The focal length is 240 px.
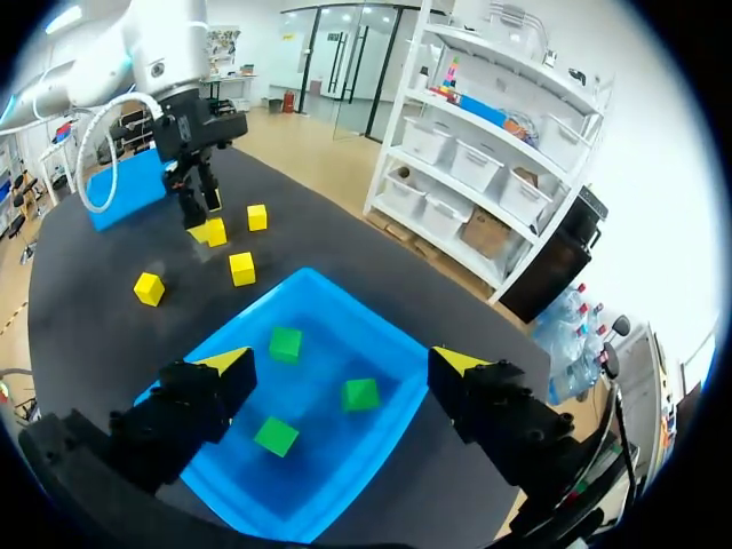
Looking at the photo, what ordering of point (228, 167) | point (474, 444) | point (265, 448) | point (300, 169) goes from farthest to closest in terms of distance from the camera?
point (300, 169) > point (228, 167) > point (474, 444) > point (265, 448)

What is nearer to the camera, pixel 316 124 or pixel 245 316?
pixel 245 316

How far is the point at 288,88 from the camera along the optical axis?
305.9 centimetres

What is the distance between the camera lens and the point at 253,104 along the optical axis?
3.206 metres

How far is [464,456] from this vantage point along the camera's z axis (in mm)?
200

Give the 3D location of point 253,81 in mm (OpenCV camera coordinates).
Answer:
(-1638, -3088, 2880)

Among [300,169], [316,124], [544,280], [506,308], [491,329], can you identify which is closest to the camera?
[491,329]

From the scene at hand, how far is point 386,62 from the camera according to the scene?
2.229m

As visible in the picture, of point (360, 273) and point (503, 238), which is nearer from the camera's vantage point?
point (360, 273)

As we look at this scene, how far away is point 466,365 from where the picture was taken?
8.1 cm

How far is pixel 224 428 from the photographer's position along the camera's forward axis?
6.7 centimetres

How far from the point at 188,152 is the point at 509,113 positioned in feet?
4.999

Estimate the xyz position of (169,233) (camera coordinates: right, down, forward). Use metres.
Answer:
(-0.319, -0.059, 0.333)

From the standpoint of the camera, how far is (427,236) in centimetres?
152.1

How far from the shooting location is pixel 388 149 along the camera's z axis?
1372 millimetres

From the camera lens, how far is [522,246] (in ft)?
4.273

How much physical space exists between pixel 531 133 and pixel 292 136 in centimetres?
254.7

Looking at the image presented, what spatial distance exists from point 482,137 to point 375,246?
1.515 m

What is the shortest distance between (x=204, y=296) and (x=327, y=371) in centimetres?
18.7

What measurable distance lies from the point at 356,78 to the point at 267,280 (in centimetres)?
328.5

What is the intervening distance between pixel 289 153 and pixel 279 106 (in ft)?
5.929

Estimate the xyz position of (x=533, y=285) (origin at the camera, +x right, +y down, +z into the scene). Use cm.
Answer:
(115.8, 11.3, 122.7)
